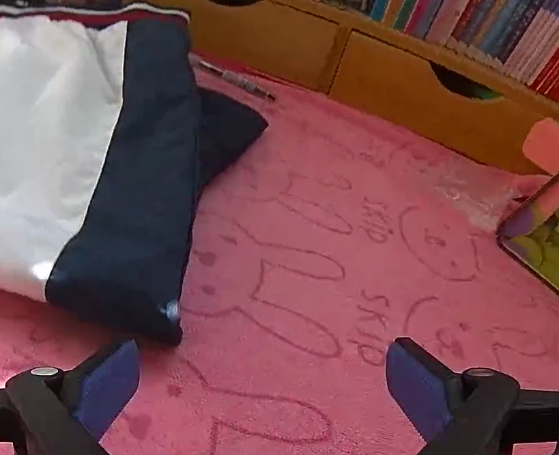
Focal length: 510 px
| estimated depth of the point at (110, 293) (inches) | 7.2 |
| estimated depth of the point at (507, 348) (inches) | 10.4 |
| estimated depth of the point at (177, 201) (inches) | 8.9 |
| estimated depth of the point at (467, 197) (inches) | 15.0 |
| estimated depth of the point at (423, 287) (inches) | 11.3 |
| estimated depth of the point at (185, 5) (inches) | 18.0 |
